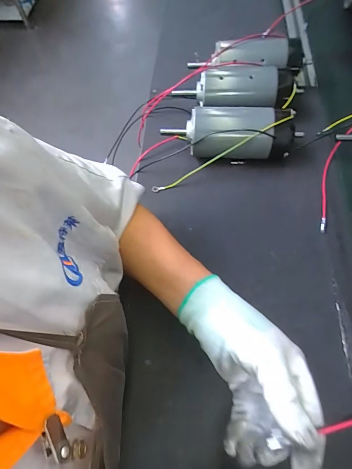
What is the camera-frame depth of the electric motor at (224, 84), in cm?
52.8
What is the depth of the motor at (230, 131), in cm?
48.7
